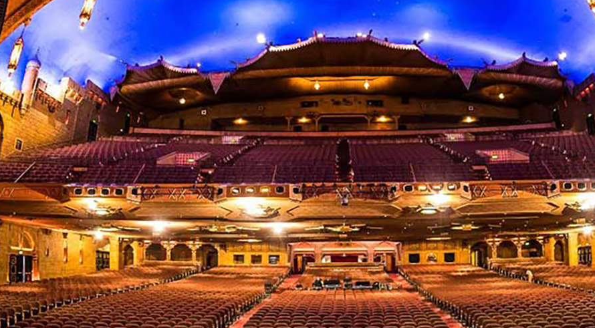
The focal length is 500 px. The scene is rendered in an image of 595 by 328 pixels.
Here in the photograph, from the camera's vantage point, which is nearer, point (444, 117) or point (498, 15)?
point (498, 15)

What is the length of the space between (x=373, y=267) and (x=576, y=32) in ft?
62.7

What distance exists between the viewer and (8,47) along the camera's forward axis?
21578 mm

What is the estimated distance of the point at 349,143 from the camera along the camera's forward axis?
3201cm

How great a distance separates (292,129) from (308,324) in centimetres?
2886

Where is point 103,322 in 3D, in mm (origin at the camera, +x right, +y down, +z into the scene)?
(-4064, 3331, 11073)

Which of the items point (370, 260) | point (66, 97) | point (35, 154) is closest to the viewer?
point (35, 154)

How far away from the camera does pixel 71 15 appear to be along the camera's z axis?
26591 mm

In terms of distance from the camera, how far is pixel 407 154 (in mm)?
26287

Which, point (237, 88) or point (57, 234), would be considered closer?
point (57, 234)

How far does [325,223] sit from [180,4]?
53.6ft

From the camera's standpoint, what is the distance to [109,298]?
16133 millimetres

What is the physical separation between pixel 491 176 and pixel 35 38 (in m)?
21.5

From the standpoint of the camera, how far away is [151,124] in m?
40.8

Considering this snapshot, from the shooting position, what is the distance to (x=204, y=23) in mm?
32148

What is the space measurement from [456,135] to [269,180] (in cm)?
1757

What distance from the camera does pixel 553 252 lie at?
34513 mm

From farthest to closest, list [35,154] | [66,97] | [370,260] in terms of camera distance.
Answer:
1. [370,260]
2. [66,97]
3. [35,154]

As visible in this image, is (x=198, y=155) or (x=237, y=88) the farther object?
(x=237, y=88)

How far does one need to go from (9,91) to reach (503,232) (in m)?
26.9

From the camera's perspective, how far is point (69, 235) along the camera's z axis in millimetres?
29722

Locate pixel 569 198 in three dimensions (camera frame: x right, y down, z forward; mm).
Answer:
(9811, 1242, 17191)

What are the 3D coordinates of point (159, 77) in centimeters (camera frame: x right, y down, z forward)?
(-928, -588, 3444)
